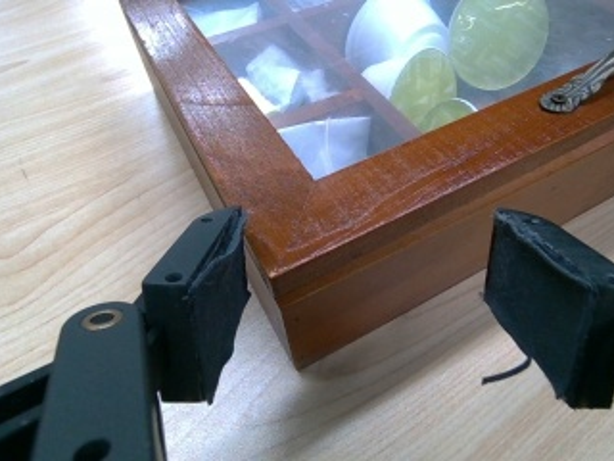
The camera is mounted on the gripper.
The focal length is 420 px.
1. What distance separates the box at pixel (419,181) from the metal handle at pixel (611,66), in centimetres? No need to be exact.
Around 8 cm.
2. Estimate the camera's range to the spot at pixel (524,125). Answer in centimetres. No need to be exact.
Estimated at 11 cm.
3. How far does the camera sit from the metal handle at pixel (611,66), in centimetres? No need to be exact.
The camera is 12 cm from the metal handle at pixel (611,66).
